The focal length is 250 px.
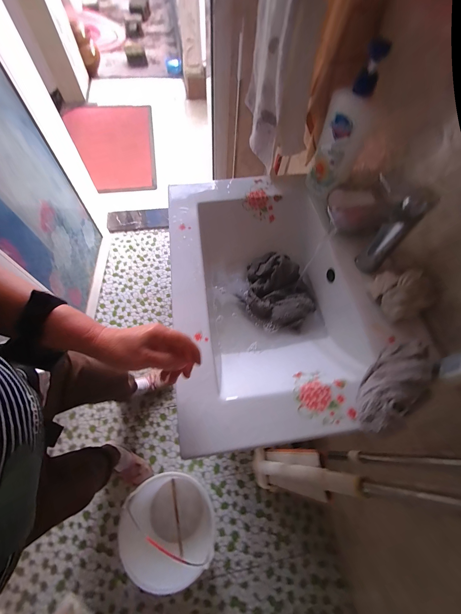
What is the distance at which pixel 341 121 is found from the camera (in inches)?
18.50

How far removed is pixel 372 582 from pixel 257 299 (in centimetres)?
106.4

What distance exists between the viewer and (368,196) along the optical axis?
0.533 m

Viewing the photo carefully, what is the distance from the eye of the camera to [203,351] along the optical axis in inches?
16.92

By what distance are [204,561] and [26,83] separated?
230.3 centimetres

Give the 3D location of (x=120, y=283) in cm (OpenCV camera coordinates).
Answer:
(-63.3, -13.7, 141.6)

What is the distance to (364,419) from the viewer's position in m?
0.352

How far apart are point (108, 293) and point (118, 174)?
1.067 meters

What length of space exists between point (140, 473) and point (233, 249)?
97.2cm

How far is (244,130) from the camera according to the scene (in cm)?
114.1

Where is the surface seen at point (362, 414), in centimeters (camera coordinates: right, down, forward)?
(19.0, 15.6, 35.5)

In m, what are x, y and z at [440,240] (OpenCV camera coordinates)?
(0.355, -0.112, 0.416)

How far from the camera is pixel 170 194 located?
60.3 centimetres

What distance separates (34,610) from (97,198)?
6.474ft

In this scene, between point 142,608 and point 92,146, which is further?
point 92,146

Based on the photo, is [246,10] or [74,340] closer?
[74,340]

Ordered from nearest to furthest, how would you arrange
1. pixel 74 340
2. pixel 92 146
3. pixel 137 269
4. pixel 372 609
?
pixel 74 340, pixel 372 609, pixel 137 269, pixel 92 146

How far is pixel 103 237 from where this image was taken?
1493mm

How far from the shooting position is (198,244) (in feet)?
1.787

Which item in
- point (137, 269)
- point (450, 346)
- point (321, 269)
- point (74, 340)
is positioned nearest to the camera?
point (74, 340)

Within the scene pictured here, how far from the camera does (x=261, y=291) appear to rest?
59.7cm

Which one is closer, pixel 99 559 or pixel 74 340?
pixel 74 340

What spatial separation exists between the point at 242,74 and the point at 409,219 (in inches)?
38.22
